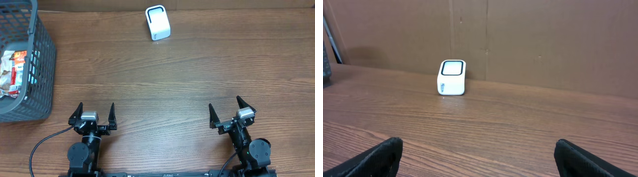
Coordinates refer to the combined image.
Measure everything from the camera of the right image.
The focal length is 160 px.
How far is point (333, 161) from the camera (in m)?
0.299
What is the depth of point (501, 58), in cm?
60.3
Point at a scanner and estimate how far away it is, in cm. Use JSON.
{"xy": [452, 77], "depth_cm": 51.9}
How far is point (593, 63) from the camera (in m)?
0.521
